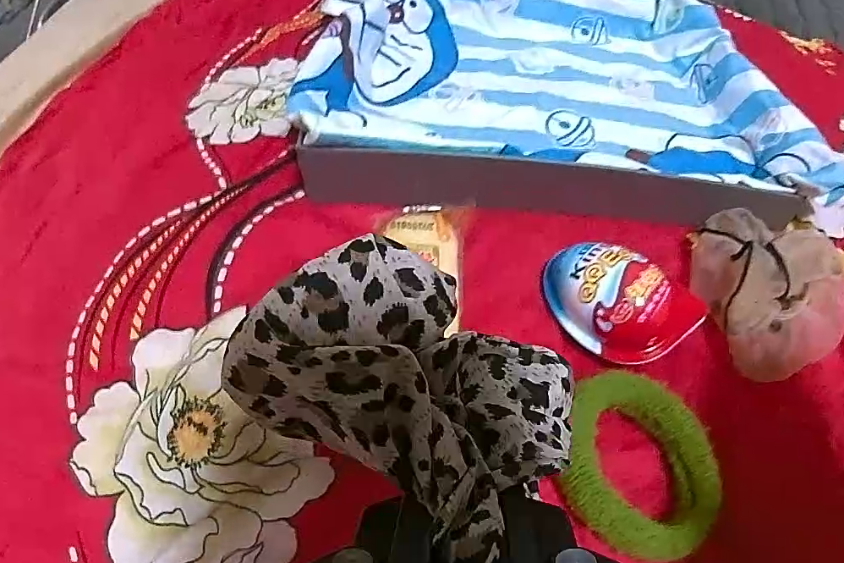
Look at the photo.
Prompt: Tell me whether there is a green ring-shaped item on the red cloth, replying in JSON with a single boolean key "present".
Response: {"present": true}

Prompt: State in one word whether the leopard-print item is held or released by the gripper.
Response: held

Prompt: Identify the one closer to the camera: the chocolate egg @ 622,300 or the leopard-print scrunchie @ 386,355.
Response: I'd say the leopard-print scrunchie.

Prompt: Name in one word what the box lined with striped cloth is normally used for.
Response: storage

